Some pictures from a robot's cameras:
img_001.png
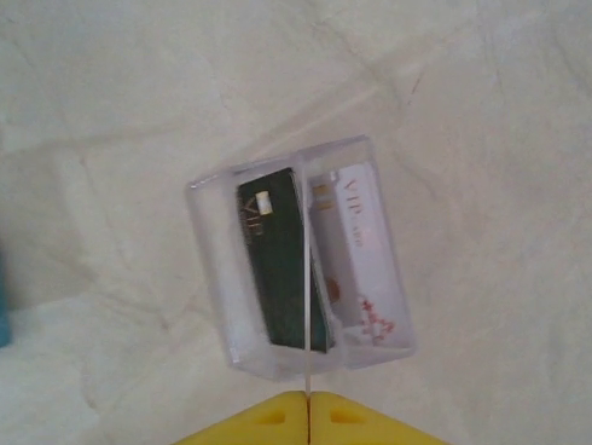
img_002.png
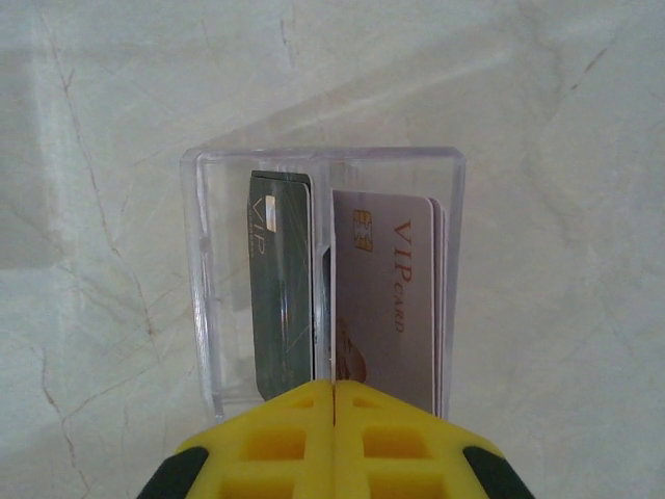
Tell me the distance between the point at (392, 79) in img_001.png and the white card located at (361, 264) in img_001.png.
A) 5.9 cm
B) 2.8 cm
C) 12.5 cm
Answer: C
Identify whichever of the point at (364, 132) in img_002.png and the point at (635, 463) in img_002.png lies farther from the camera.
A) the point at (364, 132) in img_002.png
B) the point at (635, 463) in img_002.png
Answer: B
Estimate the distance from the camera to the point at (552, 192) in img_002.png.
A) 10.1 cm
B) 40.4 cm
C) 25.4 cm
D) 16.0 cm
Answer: D
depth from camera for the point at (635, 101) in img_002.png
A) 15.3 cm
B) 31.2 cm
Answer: A
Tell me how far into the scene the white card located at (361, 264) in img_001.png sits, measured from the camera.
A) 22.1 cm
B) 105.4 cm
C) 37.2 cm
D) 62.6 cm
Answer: A
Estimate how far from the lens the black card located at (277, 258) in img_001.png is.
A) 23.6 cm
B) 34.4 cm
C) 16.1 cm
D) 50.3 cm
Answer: A
